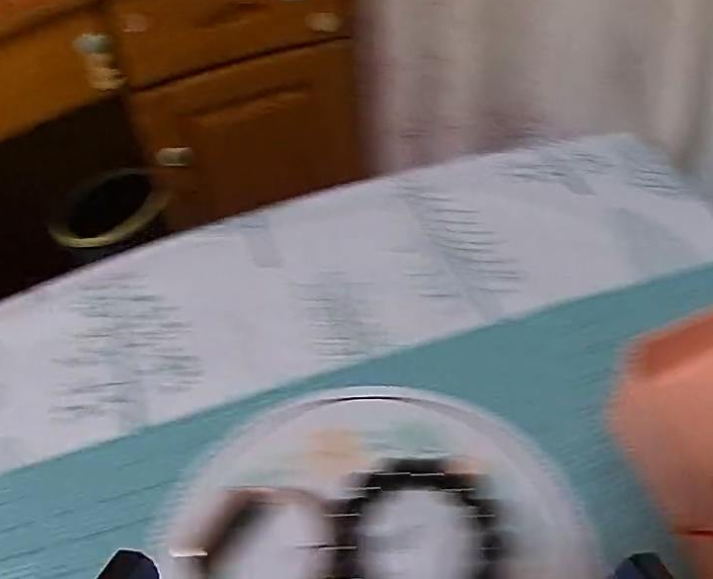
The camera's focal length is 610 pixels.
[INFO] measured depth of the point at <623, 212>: 39.5 cm
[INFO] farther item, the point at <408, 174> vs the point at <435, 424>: The point at <408, 174>
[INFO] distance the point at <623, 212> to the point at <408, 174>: 15.5 cm
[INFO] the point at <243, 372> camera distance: 32.3 cm
